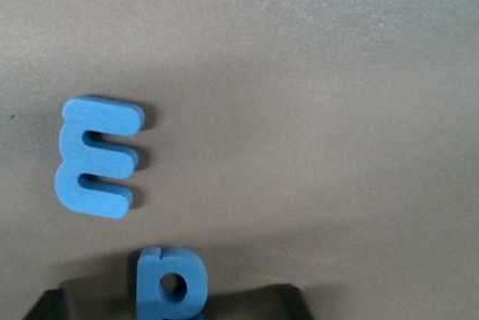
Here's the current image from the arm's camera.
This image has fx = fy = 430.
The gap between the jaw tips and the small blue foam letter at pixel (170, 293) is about 0.02 m.
